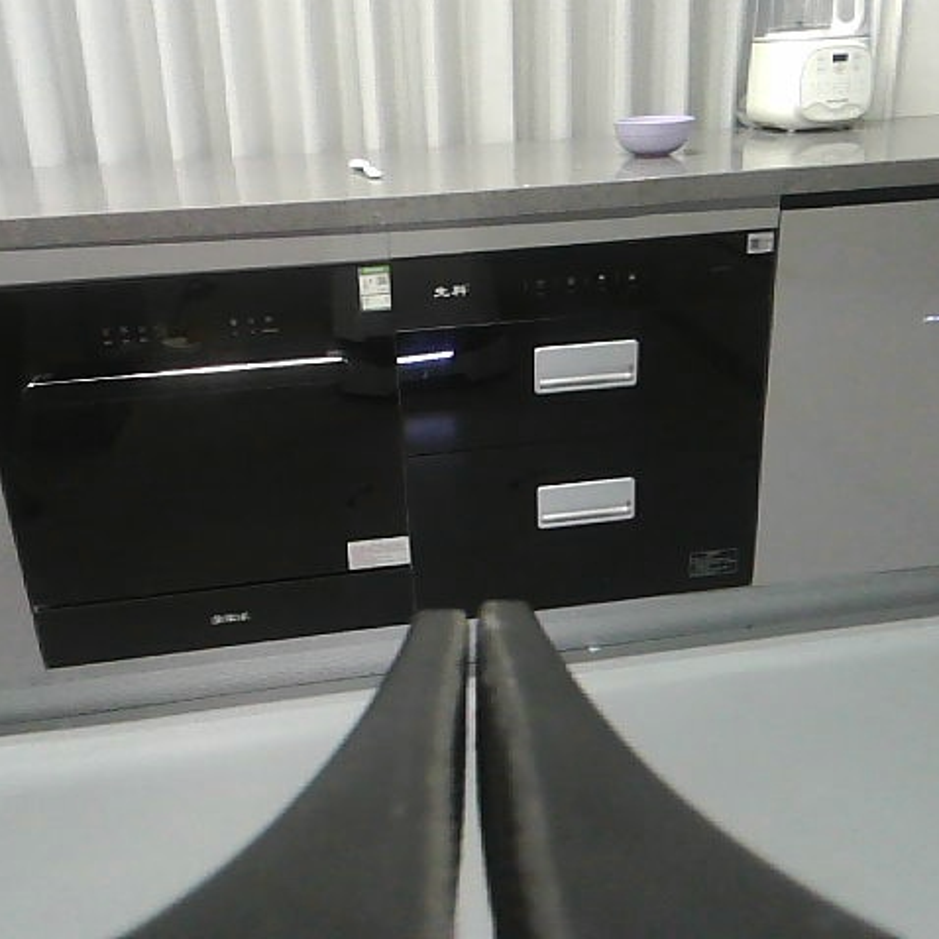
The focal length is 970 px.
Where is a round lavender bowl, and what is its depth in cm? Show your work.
Pixel: (657, 132)
Edges: (620, 138), (691, 134)
Size in pixels = √((691 − 620)² + (138 − 134)²) = 71 px
True size ≈ 11.2 cm
Distance from the camera = focal length × true size / size in pixels = 970 × 11.2 / 71 = 153.0 cm
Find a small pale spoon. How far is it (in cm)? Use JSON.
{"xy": [366, 169], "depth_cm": 158.0}
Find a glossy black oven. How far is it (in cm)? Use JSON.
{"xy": [195, 468], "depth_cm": 145.3}
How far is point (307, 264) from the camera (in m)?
1.371
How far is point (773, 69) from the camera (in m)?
1.837
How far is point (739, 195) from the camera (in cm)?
141.9
